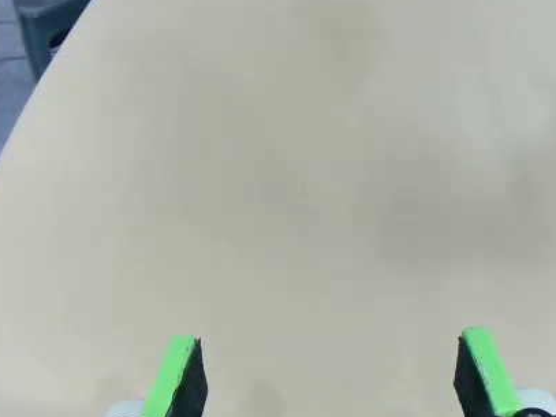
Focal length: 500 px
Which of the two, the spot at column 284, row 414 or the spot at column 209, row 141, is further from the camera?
The spot at column 209, row 141.
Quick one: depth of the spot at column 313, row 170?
0.340 m.
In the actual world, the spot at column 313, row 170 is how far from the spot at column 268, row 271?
0.082 m.
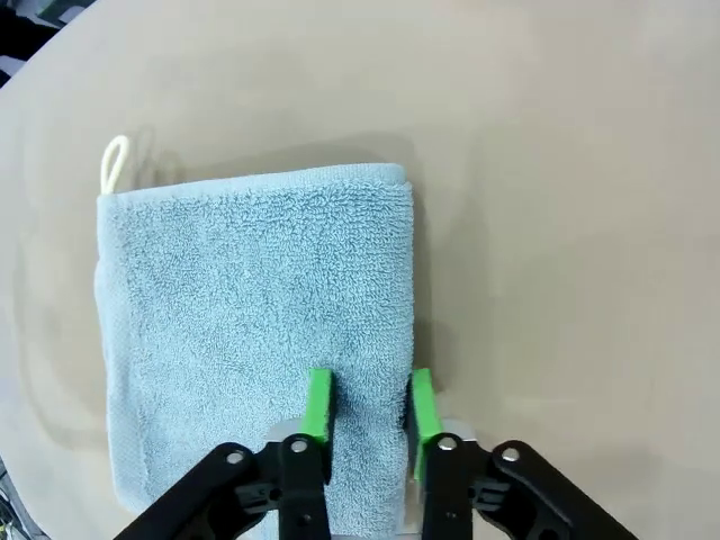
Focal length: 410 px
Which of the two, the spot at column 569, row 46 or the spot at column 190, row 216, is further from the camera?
The spot at column 190, row 216.
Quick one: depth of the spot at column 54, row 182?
0.228 m.
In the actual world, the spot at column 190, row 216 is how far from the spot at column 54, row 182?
0.176 m.
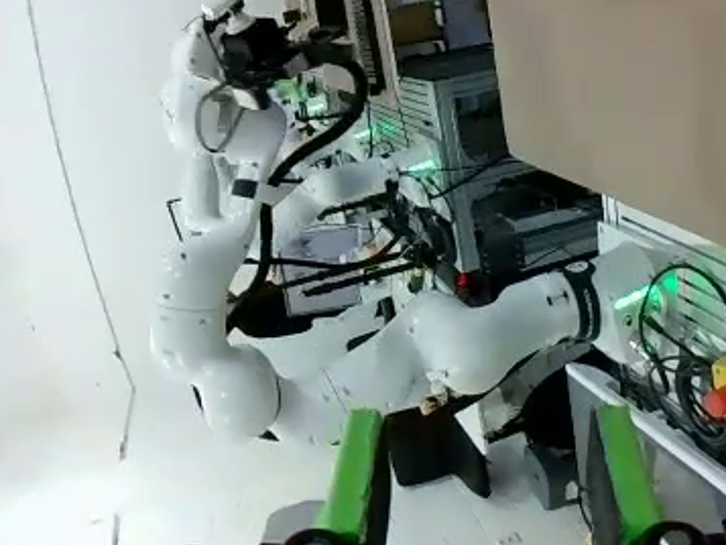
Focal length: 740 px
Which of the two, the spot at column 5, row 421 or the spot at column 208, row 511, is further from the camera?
The spot at column 5, row 421.
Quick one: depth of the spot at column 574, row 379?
1.376 m.
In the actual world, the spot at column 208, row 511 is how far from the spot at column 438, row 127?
2.600 m.
